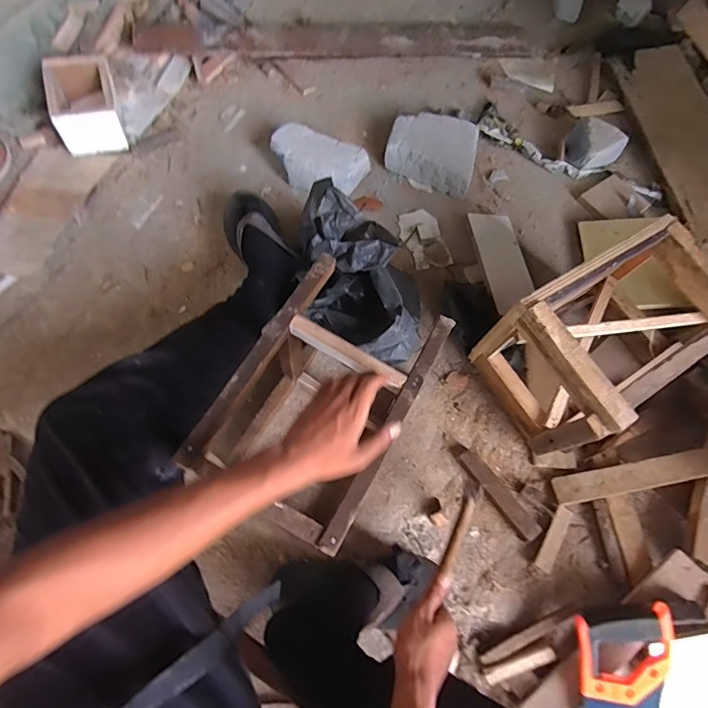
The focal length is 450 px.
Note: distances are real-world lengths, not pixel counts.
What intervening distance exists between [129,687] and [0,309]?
759mm

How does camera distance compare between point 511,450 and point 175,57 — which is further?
point 175,57

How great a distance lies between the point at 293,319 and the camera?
598 mm

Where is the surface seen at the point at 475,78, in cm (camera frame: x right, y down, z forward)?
(32.5, -73.8, 121.1)

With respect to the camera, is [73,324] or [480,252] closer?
[73,324]

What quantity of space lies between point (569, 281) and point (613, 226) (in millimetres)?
466

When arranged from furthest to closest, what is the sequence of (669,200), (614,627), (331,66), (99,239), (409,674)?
(331,66) → (669,200) → (99,239) → (614,627) → (409,674)

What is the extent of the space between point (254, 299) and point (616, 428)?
574 mm

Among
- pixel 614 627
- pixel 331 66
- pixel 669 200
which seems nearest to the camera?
pixel 614 627

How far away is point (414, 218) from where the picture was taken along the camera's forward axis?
0.997 m

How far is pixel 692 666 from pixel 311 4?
5.819ft

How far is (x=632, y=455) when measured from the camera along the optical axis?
0.779m

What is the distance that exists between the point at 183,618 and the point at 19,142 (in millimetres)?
1092

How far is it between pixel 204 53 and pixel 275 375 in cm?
91.6

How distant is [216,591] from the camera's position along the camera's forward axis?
2.410 ft

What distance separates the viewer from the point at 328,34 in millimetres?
1221

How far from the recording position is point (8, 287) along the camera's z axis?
0.869 meters

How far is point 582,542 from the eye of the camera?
2.467ft

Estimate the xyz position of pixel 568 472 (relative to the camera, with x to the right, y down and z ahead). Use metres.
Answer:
(0.372, 0.206, 0.784)

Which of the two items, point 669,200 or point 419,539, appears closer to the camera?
point 419,539

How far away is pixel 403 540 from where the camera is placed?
735 mm

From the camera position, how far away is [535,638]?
681mm

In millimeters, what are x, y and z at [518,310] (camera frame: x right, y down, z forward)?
(241, -64, 660)
